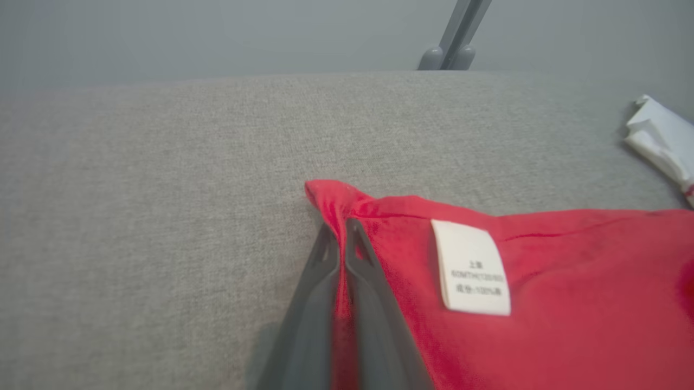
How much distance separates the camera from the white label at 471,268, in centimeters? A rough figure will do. That's 10 cm.
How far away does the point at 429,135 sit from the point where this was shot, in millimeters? I'd estimate 162 mm.
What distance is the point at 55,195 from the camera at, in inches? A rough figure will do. 4 in from the camera.
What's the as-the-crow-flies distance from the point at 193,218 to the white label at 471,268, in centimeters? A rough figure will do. roughly 11 cm
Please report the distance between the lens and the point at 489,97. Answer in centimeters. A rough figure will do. I'd say 21 cm.
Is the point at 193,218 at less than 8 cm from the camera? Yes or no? No.
